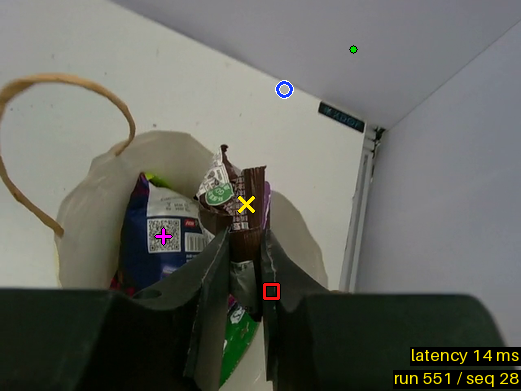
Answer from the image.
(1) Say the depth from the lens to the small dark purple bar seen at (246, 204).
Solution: 5.9 inches
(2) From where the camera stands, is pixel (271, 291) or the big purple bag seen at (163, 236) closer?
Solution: Pixel (271, 291)
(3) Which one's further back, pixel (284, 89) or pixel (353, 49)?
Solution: Pixel (284, 89)
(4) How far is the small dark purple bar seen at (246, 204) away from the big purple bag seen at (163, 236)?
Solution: 7.1 inches
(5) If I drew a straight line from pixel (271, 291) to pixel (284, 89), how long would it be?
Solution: 25.0 inches
